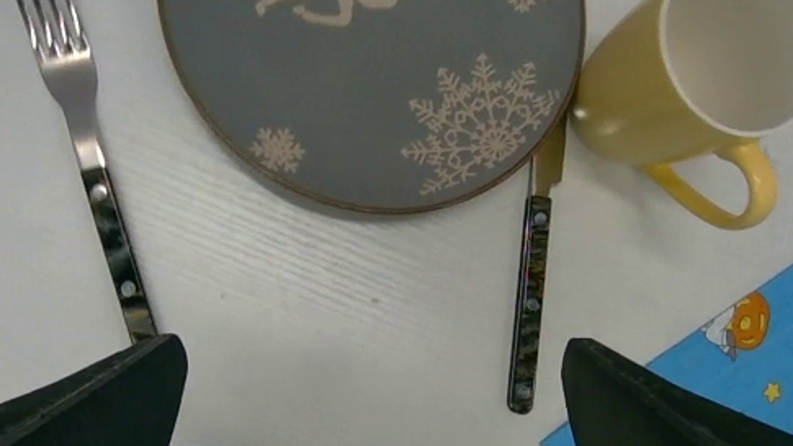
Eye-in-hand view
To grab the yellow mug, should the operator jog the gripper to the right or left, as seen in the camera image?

Right.

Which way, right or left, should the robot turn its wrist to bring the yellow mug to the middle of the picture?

Right.

